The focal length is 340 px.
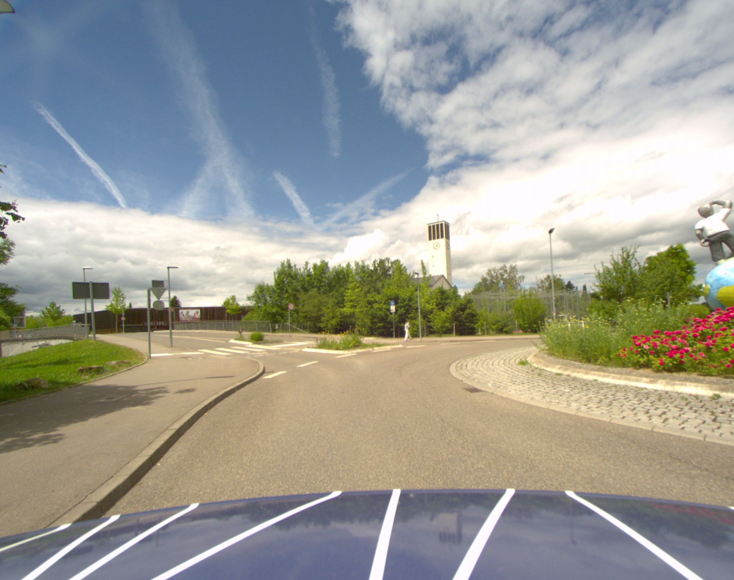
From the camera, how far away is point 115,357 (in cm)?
1692

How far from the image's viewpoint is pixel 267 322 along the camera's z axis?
41.9m

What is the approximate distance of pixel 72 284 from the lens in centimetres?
2647

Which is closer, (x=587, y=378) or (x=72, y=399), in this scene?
(x=587, y=378)

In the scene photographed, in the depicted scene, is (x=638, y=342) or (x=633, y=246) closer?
(x=638, y=342)

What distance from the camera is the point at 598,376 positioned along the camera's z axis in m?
6.99

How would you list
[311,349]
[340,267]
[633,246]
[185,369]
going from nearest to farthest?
[185,369]
[311,349]
[633,246]
[340,267]

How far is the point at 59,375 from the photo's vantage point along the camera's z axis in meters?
11.4

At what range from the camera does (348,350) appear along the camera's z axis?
18.1 meters

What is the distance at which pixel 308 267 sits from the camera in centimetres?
4173

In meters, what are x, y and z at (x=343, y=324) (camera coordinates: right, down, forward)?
(-2.58, 4.01, 38.79)

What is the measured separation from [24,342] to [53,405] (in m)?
66.2

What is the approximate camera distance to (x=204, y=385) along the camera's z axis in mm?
9362

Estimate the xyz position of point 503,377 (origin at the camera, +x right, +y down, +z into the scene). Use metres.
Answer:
(3.73, 2.37, 8.67)

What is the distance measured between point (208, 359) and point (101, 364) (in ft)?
12.7

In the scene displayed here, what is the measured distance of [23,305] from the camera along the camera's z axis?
15295mm

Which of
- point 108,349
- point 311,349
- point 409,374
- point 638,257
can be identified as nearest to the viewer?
point 409,374

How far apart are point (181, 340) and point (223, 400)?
25.2 metres

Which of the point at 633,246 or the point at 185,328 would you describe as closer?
the point at 633,246

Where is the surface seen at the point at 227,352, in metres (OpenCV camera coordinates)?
(-8.14, 3.75, 20.51)

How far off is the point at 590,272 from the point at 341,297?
24341 millimetres

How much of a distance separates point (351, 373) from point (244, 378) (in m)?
3.27

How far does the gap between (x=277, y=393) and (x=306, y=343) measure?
1684 centimetres
